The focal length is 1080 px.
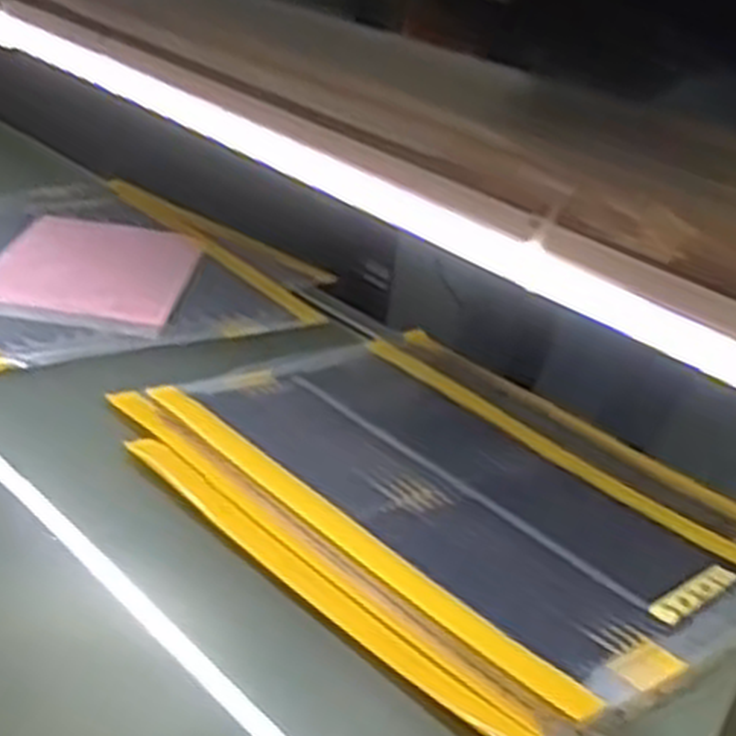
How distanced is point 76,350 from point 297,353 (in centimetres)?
22.9

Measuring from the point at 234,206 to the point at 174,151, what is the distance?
0.196 meters

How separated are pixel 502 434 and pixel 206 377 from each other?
0.298 m

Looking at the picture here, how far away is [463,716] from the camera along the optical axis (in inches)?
26.58

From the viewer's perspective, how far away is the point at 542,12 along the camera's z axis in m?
1.497

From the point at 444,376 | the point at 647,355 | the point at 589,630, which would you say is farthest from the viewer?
the point at 647,355

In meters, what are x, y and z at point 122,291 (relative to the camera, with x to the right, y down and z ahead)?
(-0.282, -0.084, 1.272)

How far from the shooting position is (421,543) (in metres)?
0.867

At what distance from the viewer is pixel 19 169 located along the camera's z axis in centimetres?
227.2

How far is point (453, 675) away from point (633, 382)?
0.889 metres

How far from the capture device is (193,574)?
0.855 meters

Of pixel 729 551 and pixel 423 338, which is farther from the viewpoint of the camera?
pixel 423 338

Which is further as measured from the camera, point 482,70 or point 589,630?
point 482,70

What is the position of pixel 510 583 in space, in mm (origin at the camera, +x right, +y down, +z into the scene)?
(111, 168, 831)

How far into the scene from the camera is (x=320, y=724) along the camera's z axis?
0.814 m

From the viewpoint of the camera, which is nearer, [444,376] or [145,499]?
[145,499]

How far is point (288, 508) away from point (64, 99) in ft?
5.268

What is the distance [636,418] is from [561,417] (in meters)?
0.418

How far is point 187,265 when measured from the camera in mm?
1364

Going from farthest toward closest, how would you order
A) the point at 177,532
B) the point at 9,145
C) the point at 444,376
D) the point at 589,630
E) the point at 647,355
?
the point at 9,145, the point at 647,355, the point at 444,376, the point at 177,532, the point at 589,630

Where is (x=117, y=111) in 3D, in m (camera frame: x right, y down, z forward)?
(-0.507, -0.508, 2.304)

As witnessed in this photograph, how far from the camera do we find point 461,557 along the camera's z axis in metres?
0.855

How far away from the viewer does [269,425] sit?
1.013 meters
